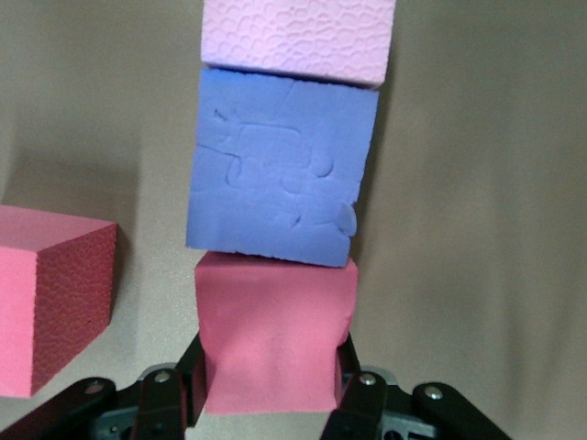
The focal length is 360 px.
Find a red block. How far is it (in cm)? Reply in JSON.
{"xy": [275, 330], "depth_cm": 12.8}
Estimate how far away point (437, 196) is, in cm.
18.3
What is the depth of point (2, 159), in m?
0.175
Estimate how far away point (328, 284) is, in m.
0.126
